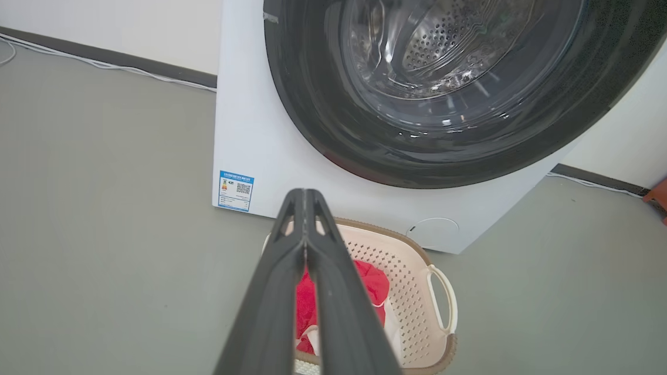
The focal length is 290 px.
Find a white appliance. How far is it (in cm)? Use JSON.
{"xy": [511, 89], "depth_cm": 44.3}
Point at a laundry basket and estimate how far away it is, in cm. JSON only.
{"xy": [378, 246], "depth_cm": 55.5}
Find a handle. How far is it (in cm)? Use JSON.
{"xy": [433, 270], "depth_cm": 49.5}
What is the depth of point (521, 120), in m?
0.45
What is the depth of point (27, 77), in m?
0.81
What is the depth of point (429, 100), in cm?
46.6
